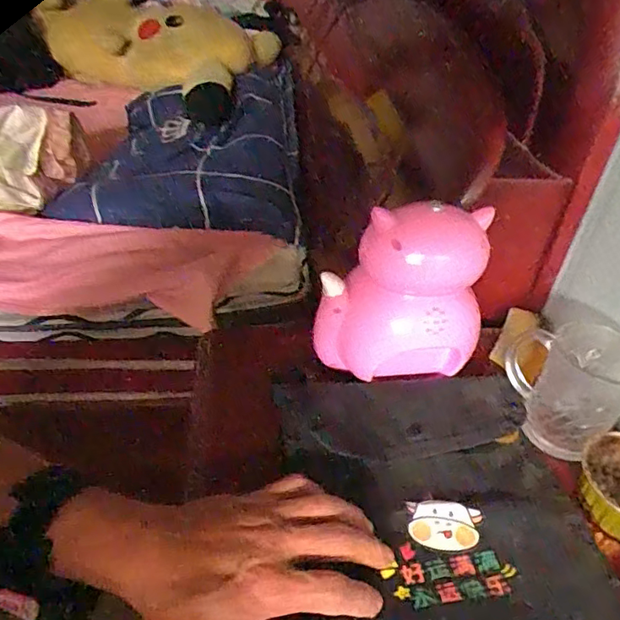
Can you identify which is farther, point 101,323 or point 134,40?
point 134,40

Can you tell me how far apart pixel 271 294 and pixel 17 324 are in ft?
1.002

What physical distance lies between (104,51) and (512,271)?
0.959m

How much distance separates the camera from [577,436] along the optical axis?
0.422 metres

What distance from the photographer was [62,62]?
1.190m

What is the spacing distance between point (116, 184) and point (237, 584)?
2.193 ft

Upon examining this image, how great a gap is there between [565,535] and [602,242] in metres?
0.261

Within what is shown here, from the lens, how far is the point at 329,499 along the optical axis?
1.165ft

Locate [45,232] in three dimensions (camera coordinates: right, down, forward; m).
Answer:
(-0.354, -0.103, 0.731)

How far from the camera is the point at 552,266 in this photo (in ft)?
1.831

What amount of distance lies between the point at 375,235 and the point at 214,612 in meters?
0.260

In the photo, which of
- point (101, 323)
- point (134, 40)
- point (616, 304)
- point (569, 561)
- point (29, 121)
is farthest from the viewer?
point (134, 40)

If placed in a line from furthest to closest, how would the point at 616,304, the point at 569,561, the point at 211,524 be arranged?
the point at 616,304 → the point at 569,561 → the point at 211,524

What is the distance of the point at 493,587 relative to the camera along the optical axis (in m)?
0.353

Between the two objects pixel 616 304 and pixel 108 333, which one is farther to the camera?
pixel 108 333

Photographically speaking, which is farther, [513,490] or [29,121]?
[29,121]

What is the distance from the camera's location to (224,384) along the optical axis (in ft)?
2.295

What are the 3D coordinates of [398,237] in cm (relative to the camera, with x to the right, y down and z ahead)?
(6.4, -5.2, 39.6)

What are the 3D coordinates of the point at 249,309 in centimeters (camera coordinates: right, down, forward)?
(-7.7, -0.1, 69.5)

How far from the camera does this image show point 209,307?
0.684 metres

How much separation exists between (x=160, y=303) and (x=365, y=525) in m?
0.414

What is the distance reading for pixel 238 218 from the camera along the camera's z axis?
847 mm

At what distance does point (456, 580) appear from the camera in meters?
0.354
